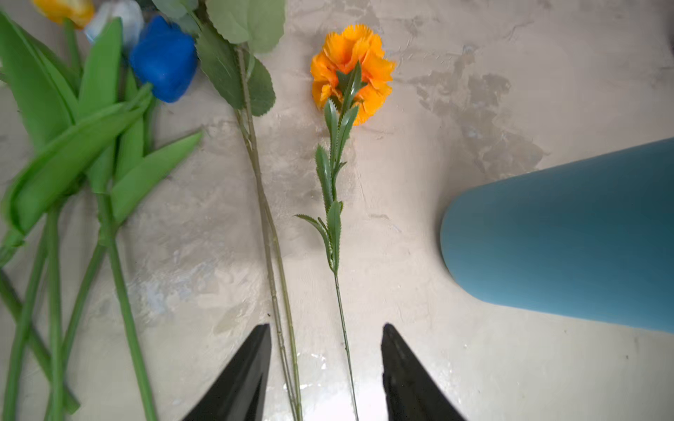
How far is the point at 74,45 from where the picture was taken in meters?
0.168

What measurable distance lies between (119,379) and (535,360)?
344 millimetres

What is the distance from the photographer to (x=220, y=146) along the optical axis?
202 millimetres

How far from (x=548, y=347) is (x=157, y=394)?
33.6cm

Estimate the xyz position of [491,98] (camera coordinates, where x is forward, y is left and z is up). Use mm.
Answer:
(270, -193, 113)

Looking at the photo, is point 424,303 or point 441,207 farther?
point 441,207

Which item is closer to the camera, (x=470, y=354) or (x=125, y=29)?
(x=125, y=29)

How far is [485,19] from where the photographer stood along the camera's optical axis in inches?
11.53

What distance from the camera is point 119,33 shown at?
16.0cm

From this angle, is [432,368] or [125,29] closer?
[125,29]

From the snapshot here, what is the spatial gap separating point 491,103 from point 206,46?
0.294 metres

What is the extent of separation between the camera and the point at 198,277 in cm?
18.1

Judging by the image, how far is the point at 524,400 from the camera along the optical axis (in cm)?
21.1

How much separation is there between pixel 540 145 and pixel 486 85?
0.293 feet

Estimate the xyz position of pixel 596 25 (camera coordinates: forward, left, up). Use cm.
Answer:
(33.4, -38.8, 23.5)

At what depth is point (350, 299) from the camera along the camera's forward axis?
7.82 inches

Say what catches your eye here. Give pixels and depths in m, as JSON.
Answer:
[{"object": "orange flower", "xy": [348, 66], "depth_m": 0.191}]

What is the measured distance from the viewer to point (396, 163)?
23.1cm
